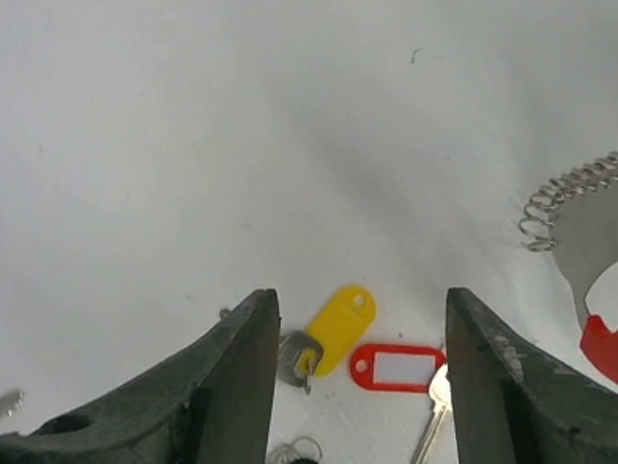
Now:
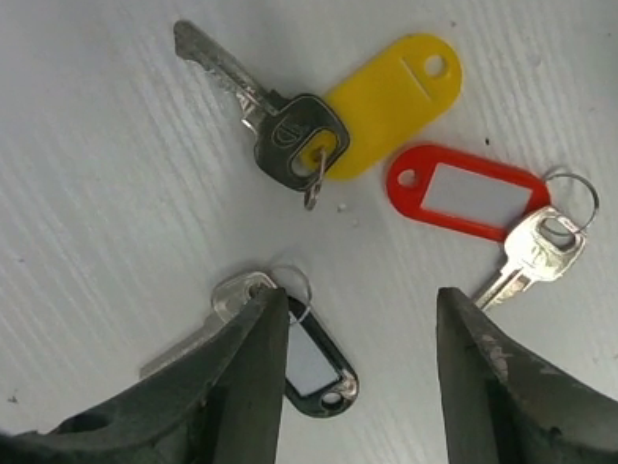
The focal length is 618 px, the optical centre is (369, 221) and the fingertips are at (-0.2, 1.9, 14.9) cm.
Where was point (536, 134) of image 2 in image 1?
[428, 326]
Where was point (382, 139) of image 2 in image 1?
[341, 347]
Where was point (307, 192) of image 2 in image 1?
[306, 386]
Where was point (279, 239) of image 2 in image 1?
[296, 422]
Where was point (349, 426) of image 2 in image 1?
out of view
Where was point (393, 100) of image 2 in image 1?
[341, 324]
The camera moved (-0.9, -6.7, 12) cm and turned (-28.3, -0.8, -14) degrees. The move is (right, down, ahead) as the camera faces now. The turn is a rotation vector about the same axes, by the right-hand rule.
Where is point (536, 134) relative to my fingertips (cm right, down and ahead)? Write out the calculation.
Same point in image 1: (428, 326)
Lens distortion: small
Without the rotation = (428, 326) rotated by (28.3, 0.8, 14) degrees = (450, 29)
Parallax in y = 29 − 134 = -105 px
Pixels from centre = 29 − 221 = -192 px
Depth = (focal length × move down − pixels from centre × move ahead) ÷ parallax = (618 × (-6.7) − (-192) × 12) ÷ (-105) = (-4140.6 − (-2304)) ÷ (-105) = -1836.6 ÷ (-105) = 17.5 cm
Right of the camera = (x − centre x) × depth ÷ focal length = (536 − 369) × 17.5 ÷ 618 = 4.7 cm
Down from the camera = (y − centre y) × depth ÷ focal length = (134 − 221) × 17.5 ÷ 618 = -2.5 cm
Offset = (right, down, depth) − fingertips = (4.7, -2.5, 17.5) − (-0.2, 1.9, 14.9) = (4.9, -4.4, 2.6) cm
Would closing now pinch that exact spot? no
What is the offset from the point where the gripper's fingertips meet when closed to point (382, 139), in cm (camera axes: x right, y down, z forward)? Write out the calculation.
Same point in image 1: (341, 347)
Lens distortion: small
Without the rotation = (341, 347) rotated by (28.3, 0.8, 14) degrees = (357, 28)
Parallax in y = 28 − 139 = -111 px
Pixels from centre = 28 − 221 = -193 px
Depth = (focal length × move down − pixels from centre × move ahead) ÷ parallax = (618 × (-6.7) − (-193) × 12) ÷ (-111) = (-4140.6 − (-2316)) ÷ (-111) = -1824.6 ÷ (-111) = 16.4 cm
Right of the camera = (x − centre x) × depth ÷ focal length = (382 − 369) × 16.4 ÷ 618 = 0.3 cm
Down from the camera = (y − centre y) × depth ÷ focal length = (139 − 221) × 16.4 ÷ 618 = -2.2 cm
Offset = (right, down, depth) − fingertips = (0.3, -2.2, 16.4) − (-0.2, 1.9, 14.9) = (0.5, -4.1, 1.5) cm
Would closing now pinch that exact spot? no
